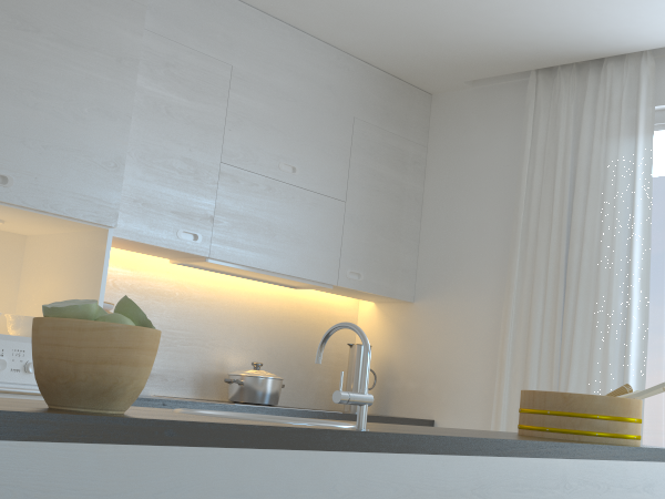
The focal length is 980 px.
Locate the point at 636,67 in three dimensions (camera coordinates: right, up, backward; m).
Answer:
(1.42, 0.85, -4.49)

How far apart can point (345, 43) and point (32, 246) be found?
177 cm

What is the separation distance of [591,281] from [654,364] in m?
0.46

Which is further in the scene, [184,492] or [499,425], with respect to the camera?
[499,425]

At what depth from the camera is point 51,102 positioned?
136 inches

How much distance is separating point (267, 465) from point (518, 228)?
10.6 feet

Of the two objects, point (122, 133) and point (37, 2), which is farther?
point (122, 133)

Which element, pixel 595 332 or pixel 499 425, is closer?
pixel 595 332

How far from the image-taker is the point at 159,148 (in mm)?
4024

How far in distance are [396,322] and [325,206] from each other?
0.88 metres

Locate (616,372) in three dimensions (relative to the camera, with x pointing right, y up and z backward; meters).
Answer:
(1.26, -0.54, -4.26)

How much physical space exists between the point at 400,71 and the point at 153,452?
149 inches

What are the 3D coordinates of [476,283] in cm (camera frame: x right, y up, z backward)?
(73, -17, -494)

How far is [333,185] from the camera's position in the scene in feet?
15.6

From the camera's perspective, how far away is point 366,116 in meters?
4.96

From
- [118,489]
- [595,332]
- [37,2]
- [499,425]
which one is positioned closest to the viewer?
[118,489]

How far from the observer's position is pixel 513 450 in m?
2.25

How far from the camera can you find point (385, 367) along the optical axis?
5247mm

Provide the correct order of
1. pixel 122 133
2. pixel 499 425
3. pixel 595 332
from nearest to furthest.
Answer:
pixel 122 133, pixel 595 332, pixel 499 425

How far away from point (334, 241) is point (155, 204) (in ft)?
3.45

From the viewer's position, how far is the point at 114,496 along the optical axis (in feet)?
4.83

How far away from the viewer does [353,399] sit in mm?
1930

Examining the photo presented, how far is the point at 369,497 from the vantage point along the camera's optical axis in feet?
6.17
